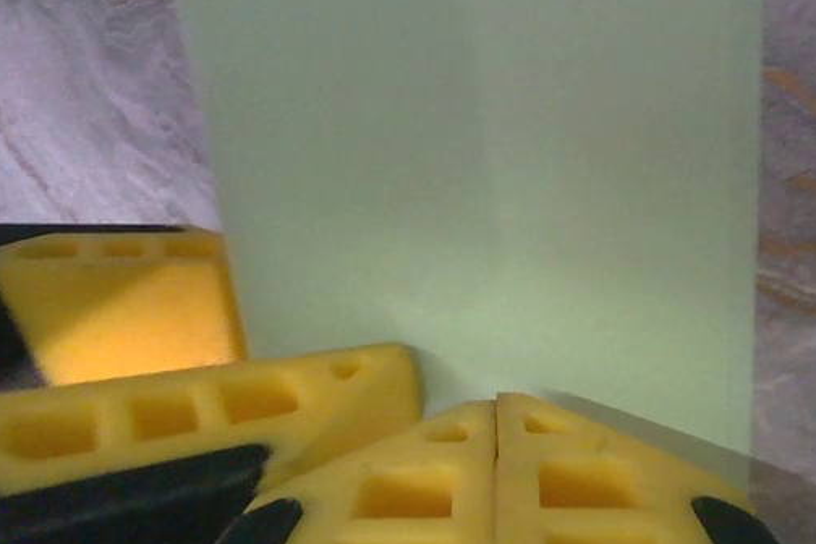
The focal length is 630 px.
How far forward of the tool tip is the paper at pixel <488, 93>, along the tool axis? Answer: 0.019m.
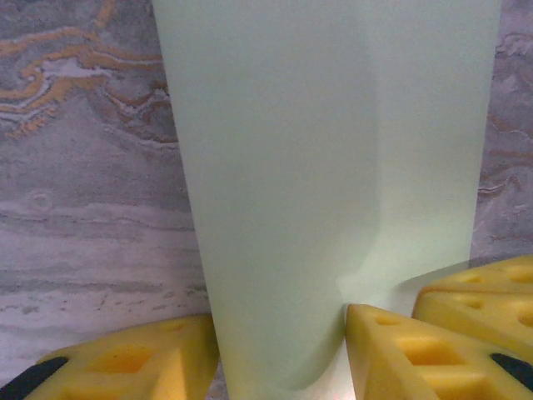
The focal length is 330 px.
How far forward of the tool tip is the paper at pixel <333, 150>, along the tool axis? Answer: 0.009m.
